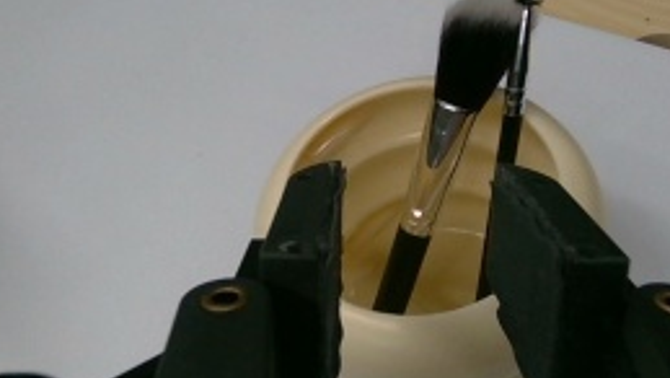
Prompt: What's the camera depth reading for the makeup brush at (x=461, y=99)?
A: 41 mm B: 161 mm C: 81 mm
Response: B

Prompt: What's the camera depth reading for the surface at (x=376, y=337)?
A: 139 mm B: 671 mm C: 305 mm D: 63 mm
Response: A

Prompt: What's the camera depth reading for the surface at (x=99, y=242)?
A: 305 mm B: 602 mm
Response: A

